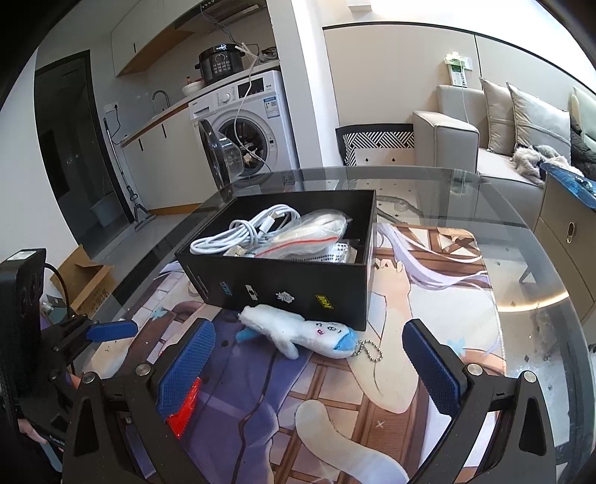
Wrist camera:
Input: What's the camera depth reading for the spot at (x=215, y=367)? Measure in cm. Round it.
Output: The distance between the camera and the spot at (x=215, y=367) comes out to 17 cm.
Input: How far from the camera would you say the spot at (x=124, y=241) is? Measure in cm. Round it.
Output: The distance from the camera to the spot at (x=124, y=241) is 166 cm.
Input: how far away is the spot at (x=262, y=208) from the camera in this shot
Measure in cm. Round it.
Output: In this image, the depth of the spot at (x=262, y=208) is roughly 27 cm.
Input: Which is closest to the camera between the spot at (x=340, y=375) and the spot at (x=413, y=115)?
Output: Depth-wise, of the spot at (x=340, y=375) and the spot at (x=413, y=115), the nearer is the spot at (x=340, y=375).
